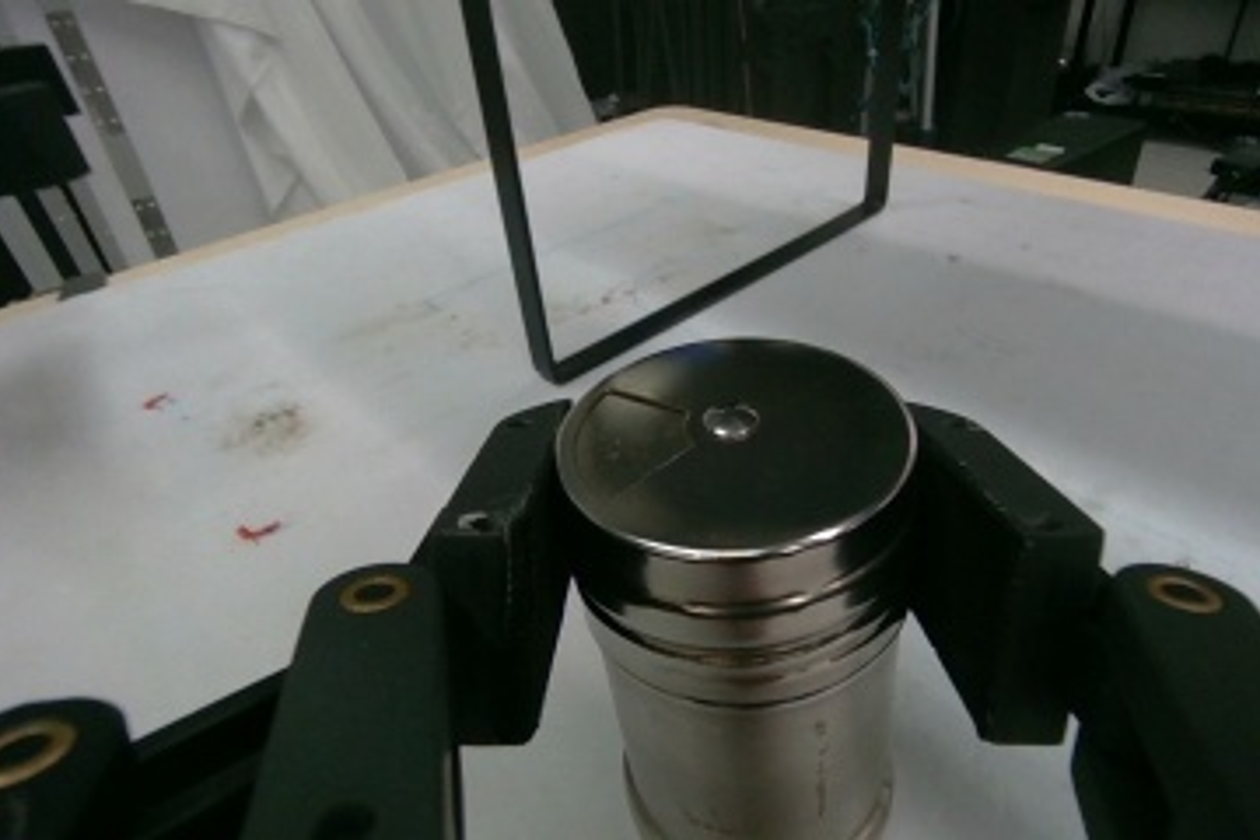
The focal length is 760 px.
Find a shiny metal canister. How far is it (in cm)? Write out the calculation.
Pixel: (761, 708)
Endpoints: (579, 589), (901, 589)
Apparent size = 901 - 579 = 322 px
Actual size ≈ 3.2 cm
Depth = focal length * actual size / apparent size = 760 * 3.2 / 322 = 7.6 cm
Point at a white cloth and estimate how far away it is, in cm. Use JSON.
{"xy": [344, 71], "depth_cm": 150.9}
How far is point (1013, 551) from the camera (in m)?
0.069
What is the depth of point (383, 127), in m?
1.613
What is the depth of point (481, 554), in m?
0.069
